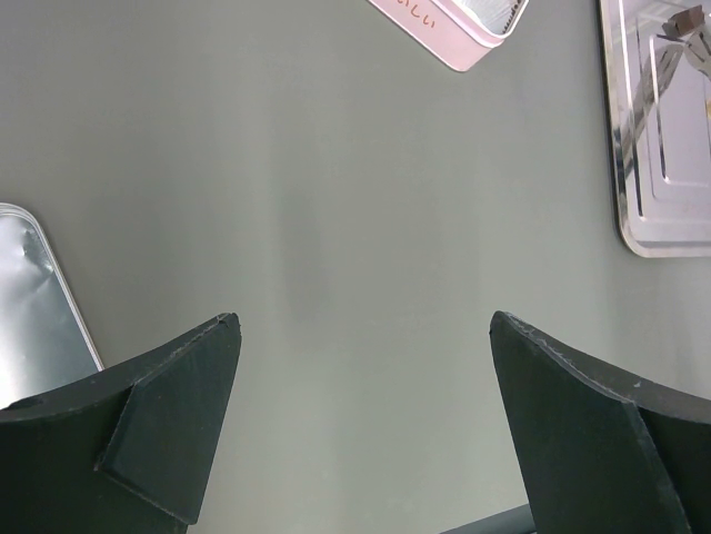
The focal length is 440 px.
Please check if the fingers are aligned to the pink box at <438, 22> within 30 millimetres. (Y/N)
N.
Advance the TCP 20 millimetres along its approach direction: would it remain short of the metal tray at <48, 350>? (Y/N)
Y.
How much does the wrist need to advance for the fingertips to be even with the pink box (mm)? A rough figure will do.
310 millimetres.
The metal tray at <48, 350> on the left side of the tool? (Y/N)
Y.
